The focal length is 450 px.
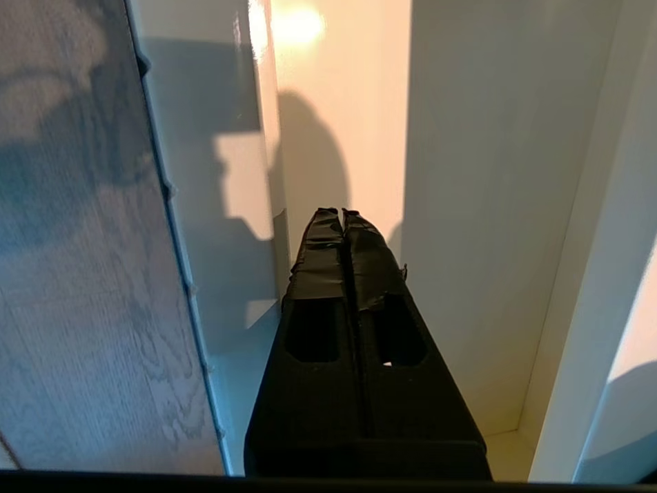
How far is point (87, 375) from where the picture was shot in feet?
1.872

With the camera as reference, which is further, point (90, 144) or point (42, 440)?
point (42, 440)

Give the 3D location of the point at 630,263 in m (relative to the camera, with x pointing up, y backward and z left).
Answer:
(-0.005, -0.131, -0.085)

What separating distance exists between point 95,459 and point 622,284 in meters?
0.736

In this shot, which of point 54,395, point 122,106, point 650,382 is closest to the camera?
point 650,382

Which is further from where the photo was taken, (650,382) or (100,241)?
(100,241)

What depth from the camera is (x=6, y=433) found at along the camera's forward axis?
57.4cm

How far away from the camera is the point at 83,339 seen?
1.789 feet

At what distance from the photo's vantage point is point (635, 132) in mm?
124

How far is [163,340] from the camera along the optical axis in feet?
1.900

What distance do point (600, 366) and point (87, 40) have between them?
1.561 feet

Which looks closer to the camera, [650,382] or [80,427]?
[650,382]

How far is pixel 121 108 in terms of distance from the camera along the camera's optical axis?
44.4 centimetres

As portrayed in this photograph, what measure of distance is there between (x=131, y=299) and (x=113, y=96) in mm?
244

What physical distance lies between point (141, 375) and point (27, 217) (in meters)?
0.258

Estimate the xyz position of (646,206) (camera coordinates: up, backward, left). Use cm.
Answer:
(1.1, -12.4, -8.5)

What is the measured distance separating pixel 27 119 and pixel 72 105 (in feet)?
0.151

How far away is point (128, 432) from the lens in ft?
2.079

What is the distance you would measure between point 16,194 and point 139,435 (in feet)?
1.285

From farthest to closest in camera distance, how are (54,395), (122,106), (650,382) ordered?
(54,395) > (122,106) > (650,382)

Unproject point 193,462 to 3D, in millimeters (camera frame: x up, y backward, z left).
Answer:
(-348, -699, 219)

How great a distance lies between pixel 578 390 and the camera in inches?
6.25

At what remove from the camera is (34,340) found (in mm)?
527
